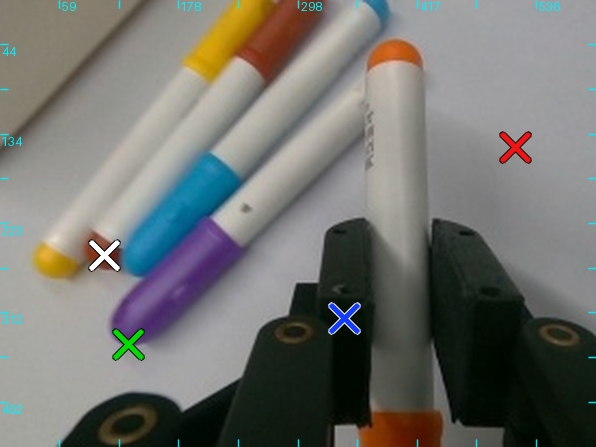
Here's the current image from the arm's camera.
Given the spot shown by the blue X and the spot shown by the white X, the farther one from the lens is the spot shown by the white X.
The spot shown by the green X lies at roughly 15 cm from the camera.
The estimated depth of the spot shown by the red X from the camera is 15 cm.
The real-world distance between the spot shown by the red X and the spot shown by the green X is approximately 14 cm.
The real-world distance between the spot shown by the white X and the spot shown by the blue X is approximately 12 cm.
